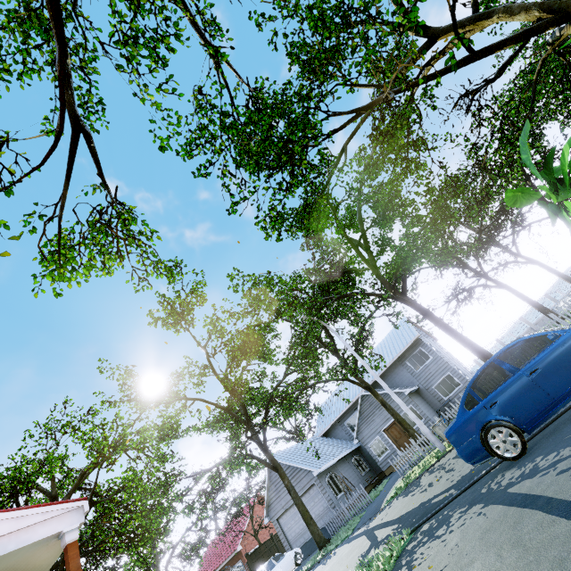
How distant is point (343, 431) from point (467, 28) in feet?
101

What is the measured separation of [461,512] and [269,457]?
1651 cm

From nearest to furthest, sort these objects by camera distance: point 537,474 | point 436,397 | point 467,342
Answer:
point 537,474 < point 467,342 < point 436,397

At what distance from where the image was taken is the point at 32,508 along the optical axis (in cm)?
411

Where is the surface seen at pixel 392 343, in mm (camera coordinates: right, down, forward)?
(11226, 6059, 30062)

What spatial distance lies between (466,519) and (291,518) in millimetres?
23116

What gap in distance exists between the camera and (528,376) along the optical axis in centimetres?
531

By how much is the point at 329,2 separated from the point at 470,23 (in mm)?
3593

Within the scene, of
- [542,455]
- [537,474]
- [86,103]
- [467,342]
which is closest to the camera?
[537,474]

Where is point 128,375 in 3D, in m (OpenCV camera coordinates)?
(-9.50, 5.41, 17.22)

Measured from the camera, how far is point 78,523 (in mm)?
4285

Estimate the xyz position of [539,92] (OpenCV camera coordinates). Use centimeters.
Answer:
(886, -674, 997)

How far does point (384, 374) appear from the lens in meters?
27.8

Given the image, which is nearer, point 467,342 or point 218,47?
point 218,47

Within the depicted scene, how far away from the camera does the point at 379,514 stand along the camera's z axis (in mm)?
12375

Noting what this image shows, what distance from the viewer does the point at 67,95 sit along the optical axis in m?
4.55

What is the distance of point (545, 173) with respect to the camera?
2.57 meters

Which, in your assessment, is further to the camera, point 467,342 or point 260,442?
point 260,442

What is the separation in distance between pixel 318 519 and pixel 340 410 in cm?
993

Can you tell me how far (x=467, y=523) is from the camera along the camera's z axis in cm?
438

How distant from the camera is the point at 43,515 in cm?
413

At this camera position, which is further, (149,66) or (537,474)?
(149,66)

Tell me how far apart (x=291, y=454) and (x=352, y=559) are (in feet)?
55.8
